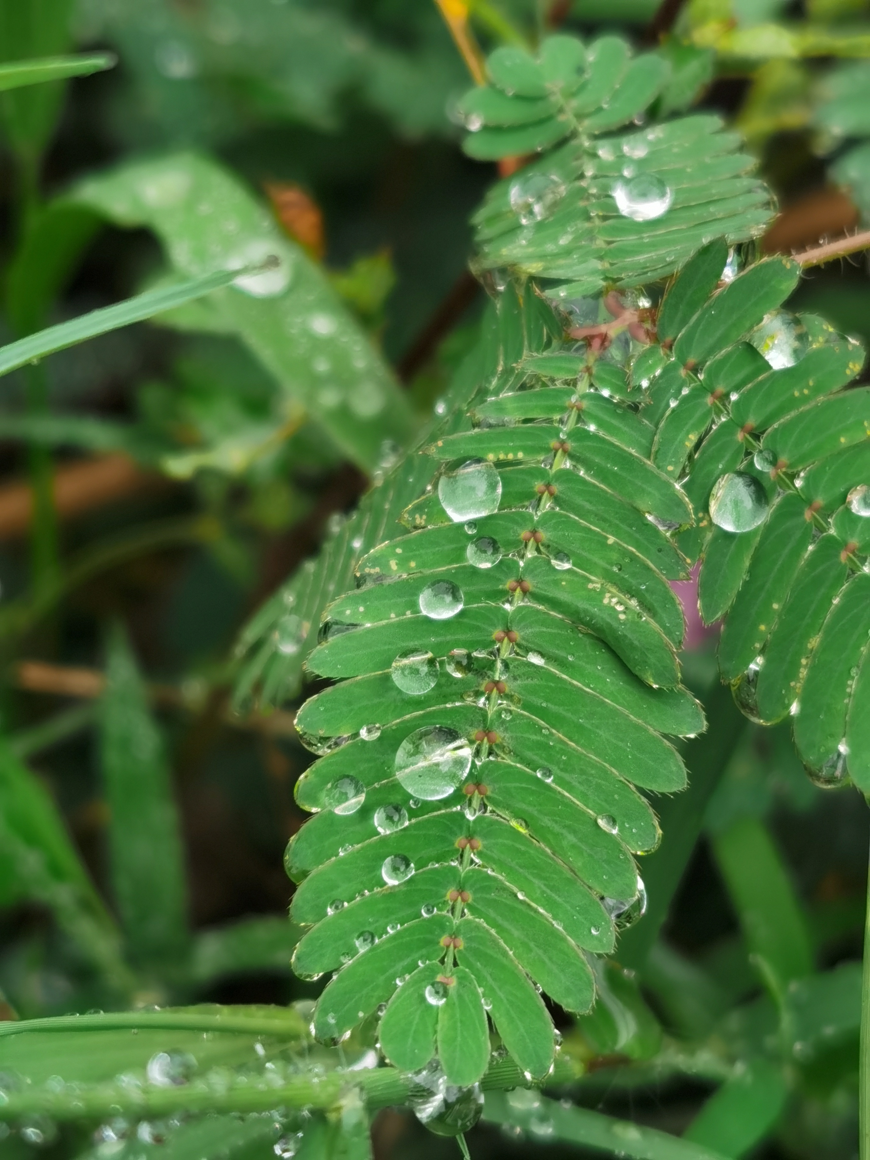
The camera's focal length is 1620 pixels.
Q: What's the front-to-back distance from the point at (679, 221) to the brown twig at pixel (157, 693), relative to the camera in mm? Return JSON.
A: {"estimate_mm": 44}
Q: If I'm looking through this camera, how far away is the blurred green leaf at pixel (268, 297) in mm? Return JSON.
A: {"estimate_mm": 122}
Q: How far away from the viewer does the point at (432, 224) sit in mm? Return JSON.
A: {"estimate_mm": 160}
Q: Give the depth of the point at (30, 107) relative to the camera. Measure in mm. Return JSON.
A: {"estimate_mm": 136}
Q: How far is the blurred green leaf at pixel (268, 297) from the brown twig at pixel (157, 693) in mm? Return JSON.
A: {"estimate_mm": 39}
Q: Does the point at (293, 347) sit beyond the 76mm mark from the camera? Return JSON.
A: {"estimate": true}
